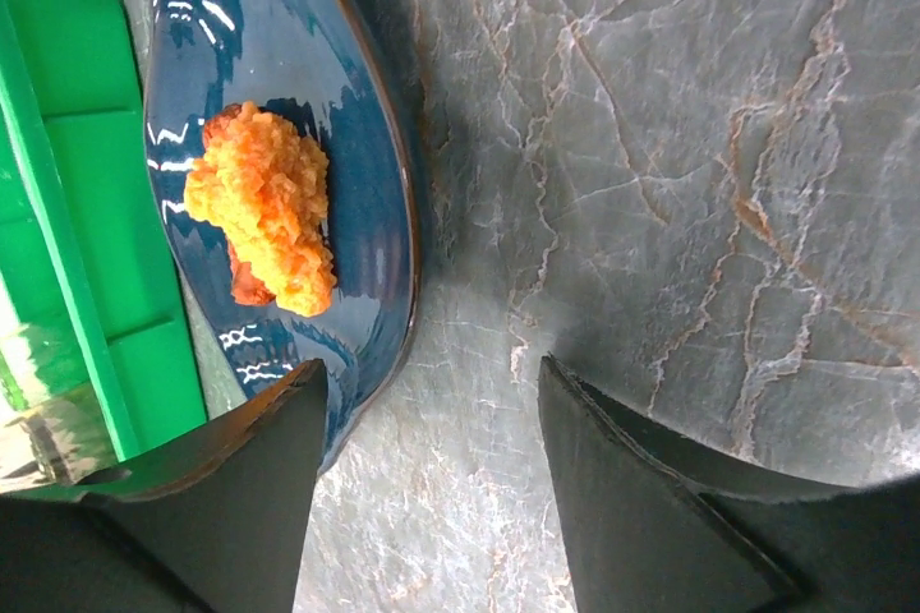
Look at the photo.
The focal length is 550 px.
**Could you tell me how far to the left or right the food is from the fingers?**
4.8cm to the left.

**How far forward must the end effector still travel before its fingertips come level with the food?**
4.1cm.

